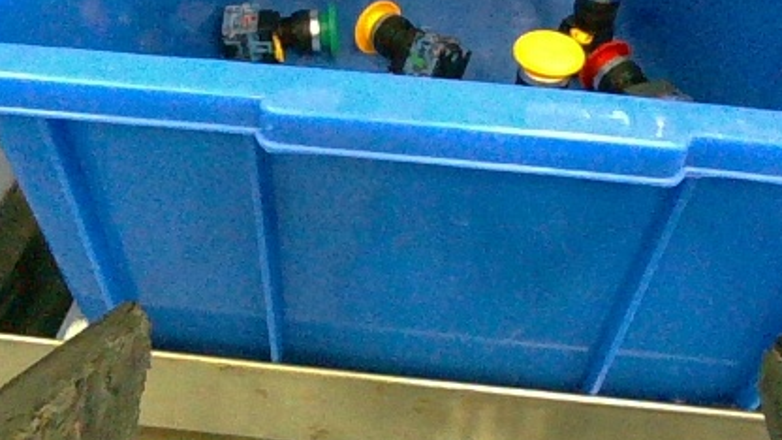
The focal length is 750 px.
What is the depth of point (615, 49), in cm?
47.9
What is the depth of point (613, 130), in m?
0.202
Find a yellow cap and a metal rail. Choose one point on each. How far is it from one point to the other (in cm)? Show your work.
Yellow cap: at (547, 55), depth ≈ 47.4 cm
Metal rail: at (239, 412), depth ≈ 31.9 cm
Gap across the image ≈ 24.1 cm
Depth gap = 47.4 − 31.9 = 15.5 cm
Total distance = √(gap across the image² + depth gap²) = √(24.1² + 15.5²) = 28.7 cm
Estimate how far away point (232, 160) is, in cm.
23.4
